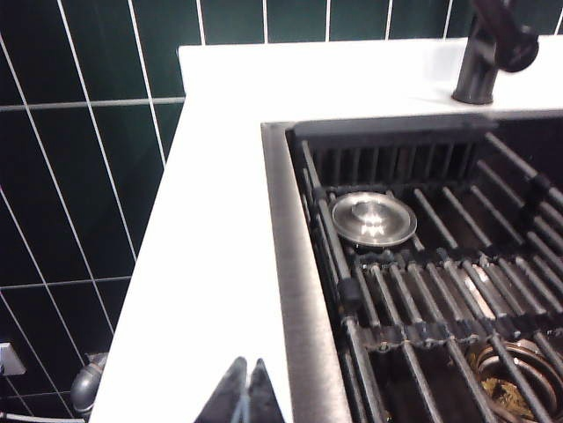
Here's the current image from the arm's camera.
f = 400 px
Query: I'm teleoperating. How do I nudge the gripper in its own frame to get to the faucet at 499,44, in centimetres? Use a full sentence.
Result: Relative to the gripper's fingertips, the faucet at 499,44 is positioned 20.9 centimetres right, 3.3 centimetres up and 35.6 centimetres forward.
